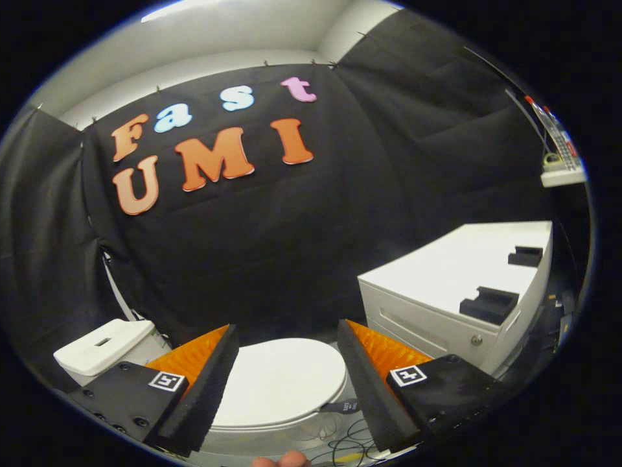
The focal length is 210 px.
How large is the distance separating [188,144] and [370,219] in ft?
2.94

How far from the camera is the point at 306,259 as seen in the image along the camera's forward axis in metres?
0.87

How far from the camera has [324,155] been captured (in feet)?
2.85

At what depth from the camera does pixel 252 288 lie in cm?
83.3

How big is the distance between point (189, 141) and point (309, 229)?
70.3cm

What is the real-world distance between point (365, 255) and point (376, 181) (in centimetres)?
38.6

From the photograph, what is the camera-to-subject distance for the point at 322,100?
0.86m

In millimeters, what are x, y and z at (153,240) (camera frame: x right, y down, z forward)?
(-677, 27, 739)

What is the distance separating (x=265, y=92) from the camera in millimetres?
799

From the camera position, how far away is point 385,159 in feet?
3.02

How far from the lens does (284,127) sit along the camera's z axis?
83.5 centimetres

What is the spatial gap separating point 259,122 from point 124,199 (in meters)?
0.76

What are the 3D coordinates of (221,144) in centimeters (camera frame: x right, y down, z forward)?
(-36.9, -44.2, 78.0)

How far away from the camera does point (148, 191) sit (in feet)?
2.38
